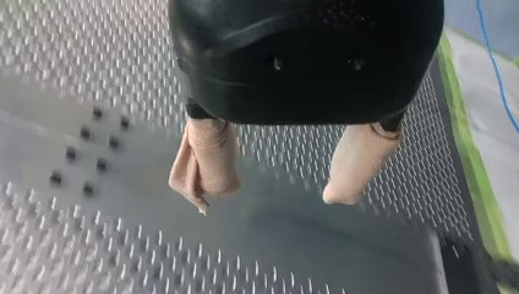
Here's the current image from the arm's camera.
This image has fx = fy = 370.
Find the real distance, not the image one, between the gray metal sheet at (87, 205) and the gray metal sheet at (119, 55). About 9 inches apart.
